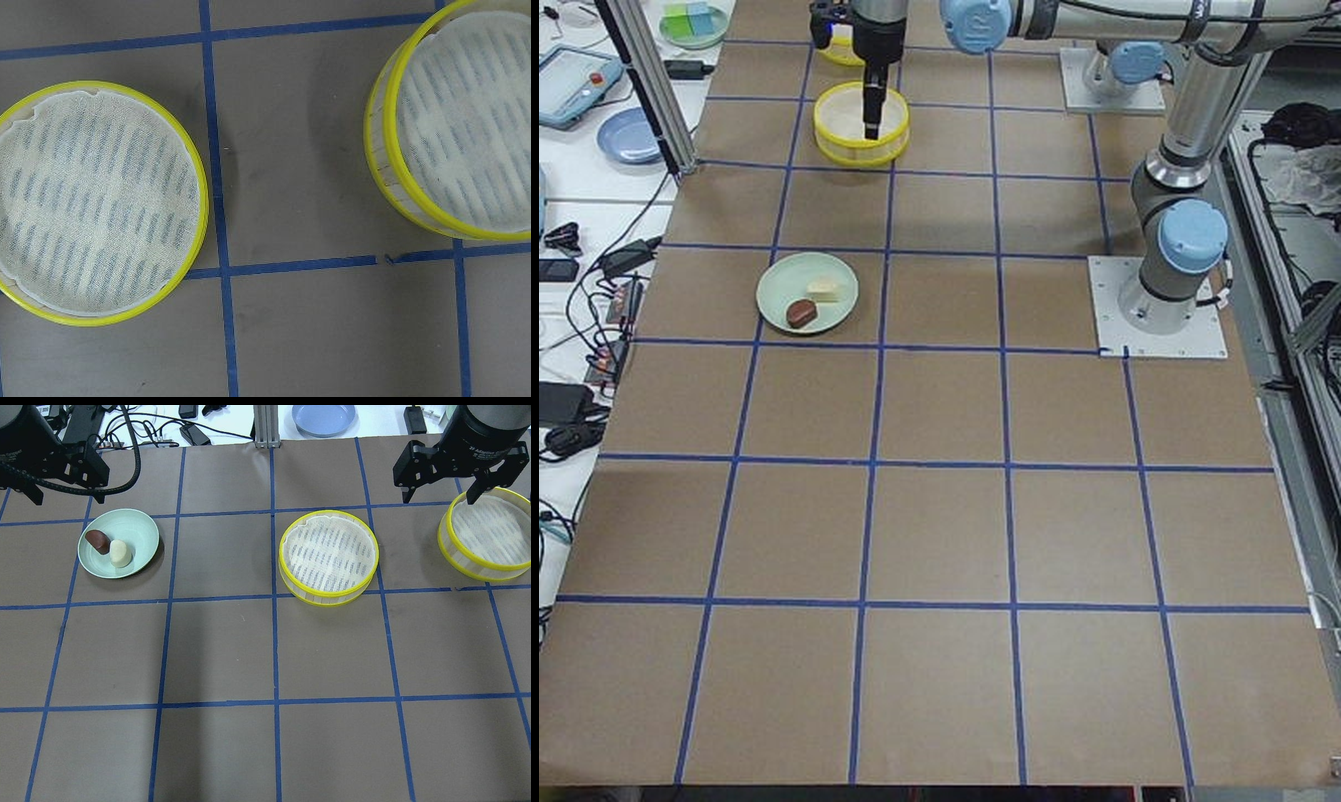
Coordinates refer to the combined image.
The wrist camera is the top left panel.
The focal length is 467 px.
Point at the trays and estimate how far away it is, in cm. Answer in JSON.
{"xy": [88, 202], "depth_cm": 44.4}
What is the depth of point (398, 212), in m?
0.476
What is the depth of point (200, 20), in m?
0.468
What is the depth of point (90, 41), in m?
0.469
